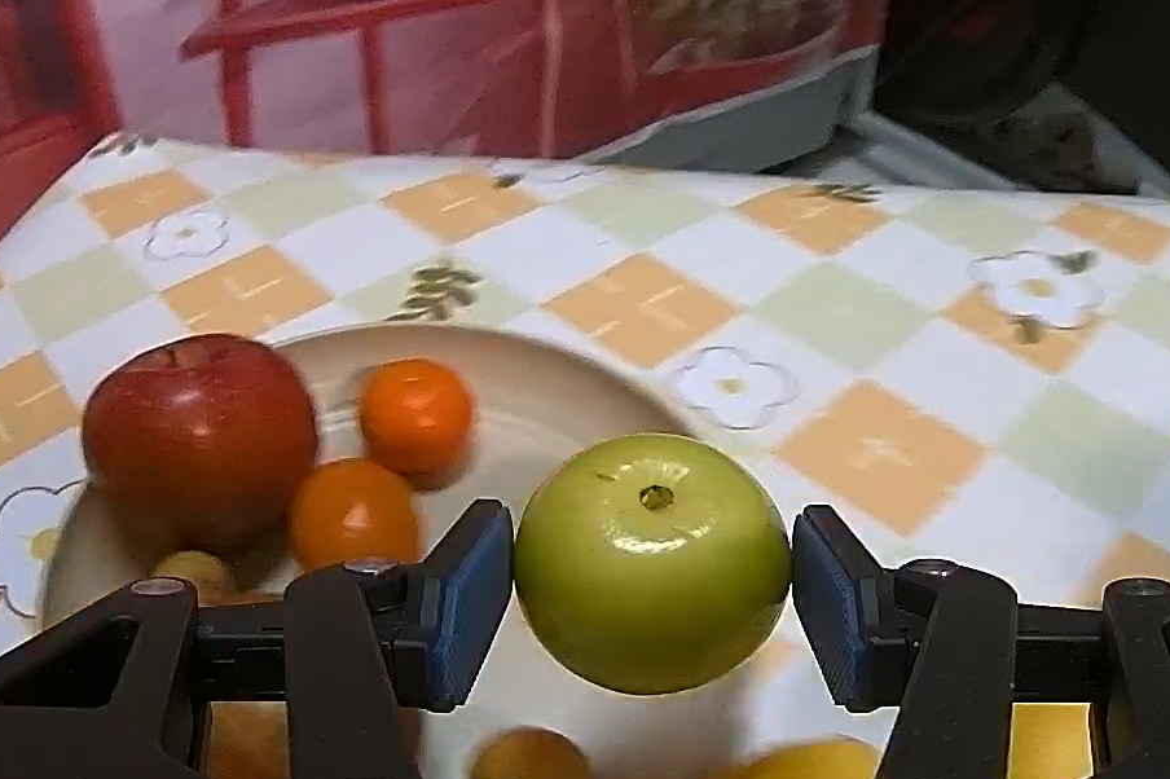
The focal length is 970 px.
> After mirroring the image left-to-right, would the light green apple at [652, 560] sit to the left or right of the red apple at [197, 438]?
Left.
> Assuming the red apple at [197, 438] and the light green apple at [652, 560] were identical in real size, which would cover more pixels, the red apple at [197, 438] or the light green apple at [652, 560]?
The light green apple.
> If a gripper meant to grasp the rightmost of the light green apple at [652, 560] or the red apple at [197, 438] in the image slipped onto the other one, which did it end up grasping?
The red apple.
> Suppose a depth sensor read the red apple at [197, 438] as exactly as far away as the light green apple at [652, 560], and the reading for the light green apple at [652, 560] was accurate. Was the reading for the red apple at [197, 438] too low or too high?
Too low.
